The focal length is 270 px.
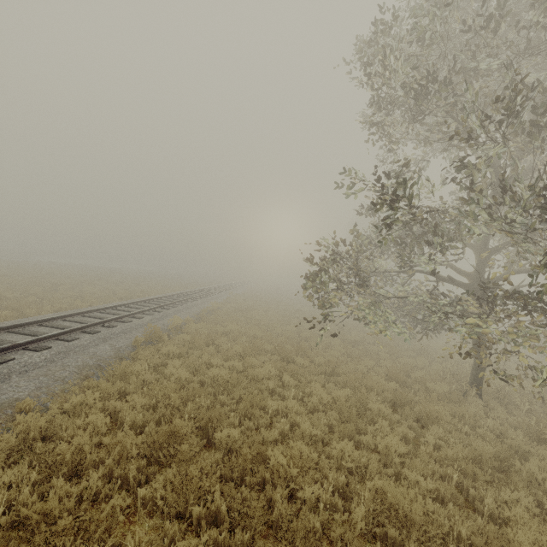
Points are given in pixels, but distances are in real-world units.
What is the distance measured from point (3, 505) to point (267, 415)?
4663 mm

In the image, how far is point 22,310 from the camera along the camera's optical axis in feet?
40.6

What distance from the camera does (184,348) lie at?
10844 millimetres

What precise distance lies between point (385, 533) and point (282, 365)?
19.3ft

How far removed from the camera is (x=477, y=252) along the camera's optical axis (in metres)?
10.9

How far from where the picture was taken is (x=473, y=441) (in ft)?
23.0

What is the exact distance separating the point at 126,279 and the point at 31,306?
1911cm

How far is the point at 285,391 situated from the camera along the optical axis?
834 centimetres

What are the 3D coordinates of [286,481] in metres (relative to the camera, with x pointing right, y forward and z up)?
(0.22, 4.63, -3.53)

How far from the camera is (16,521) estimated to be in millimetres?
3609

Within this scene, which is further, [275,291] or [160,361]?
[275,291]

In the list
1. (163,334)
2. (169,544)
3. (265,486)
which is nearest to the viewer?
(169,544)

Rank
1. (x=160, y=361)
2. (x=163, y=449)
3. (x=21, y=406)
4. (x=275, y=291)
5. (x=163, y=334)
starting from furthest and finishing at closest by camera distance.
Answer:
(x=275, y=291) → (x=163, y=334) → (x=160, y=361) → (x=21, y=406) → (x=163, y=449)

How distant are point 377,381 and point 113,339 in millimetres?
9743

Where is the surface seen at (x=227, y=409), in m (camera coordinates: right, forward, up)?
(-1.14, 6.82, -3.40)

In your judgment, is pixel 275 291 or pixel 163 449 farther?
pixel 275 291

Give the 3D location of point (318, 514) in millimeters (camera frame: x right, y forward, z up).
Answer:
(733, 4465, -3942)

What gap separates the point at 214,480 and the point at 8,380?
5384mm

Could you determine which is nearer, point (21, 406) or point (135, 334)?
point (21, 406)

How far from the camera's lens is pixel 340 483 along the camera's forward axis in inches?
192

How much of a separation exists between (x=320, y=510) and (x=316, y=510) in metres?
0.37

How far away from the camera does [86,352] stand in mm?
8352
